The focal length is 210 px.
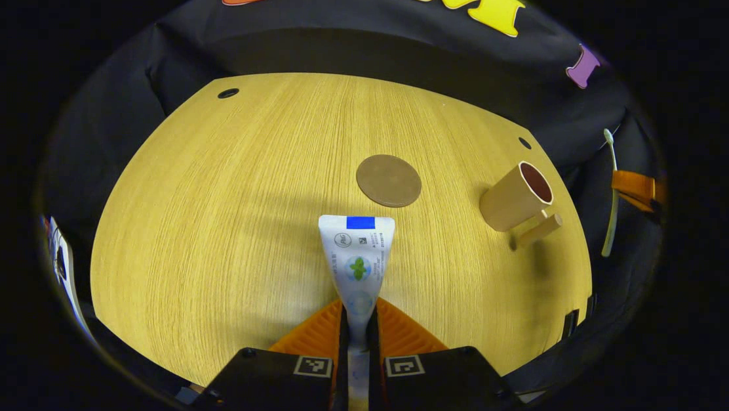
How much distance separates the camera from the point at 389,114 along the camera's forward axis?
1.027 ft

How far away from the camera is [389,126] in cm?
29.6

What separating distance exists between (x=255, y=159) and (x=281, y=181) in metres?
0.054

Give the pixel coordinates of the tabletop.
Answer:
[218,226]

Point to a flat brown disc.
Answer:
(389, 180)

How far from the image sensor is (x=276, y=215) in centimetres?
19.5

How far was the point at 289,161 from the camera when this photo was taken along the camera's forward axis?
23.0cm

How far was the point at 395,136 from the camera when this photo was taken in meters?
0.287

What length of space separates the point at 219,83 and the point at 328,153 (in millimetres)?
375

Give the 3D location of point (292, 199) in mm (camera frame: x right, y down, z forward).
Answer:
(-74, -7, 207)

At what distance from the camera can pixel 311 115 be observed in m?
0.279

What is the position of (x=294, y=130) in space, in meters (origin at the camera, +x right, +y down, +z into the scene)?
(-0.094, -0.117, 0.258)

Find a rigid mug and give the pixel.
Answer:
[516,197]

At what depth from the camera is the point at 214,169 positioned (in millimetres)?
206

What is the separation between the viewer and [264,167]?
22.0 centimetres
